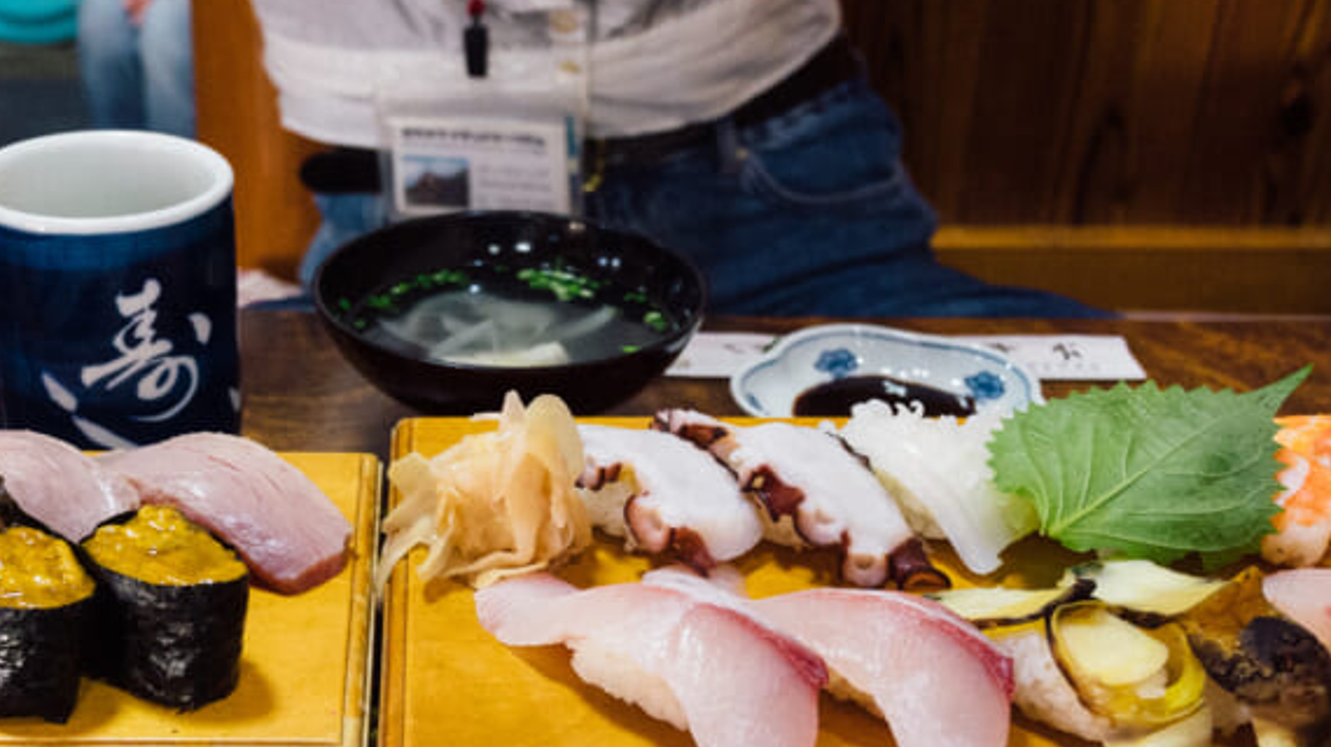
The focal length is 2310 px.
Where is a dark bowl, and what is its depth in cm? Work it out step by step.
Position in the image: (505, 269)
Edges: (314, 299), (701, 309)
Size in pixels = √((701 − 314)² + (309 − 299)²) = 387 px
Real size ≈ 11.1 cm
Distance = focal length × real size ÷ size in pixels = 2310 × 11.1 ÷ 387 = 66.3 cm
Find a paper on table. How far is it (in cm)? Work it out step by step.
Position in the image: (1009, 344)
Edges: (680, 358), (1138, 362)
Size in pixels = √((1138 − 680)² + (362 − 358)²) = 458 px
Real size ≈ 14.4 cm
Distance = focal length × real size ÷ size in pixels = 2310 × 14.4 ÷ 458 = 72.6 cm
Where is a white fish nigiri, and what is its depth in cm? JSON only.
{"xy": [900, 675], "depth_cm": 49.6}
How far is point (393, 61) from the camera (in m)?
0.85
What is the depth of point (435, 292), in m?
0.67
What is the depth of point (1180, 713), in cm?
49.0
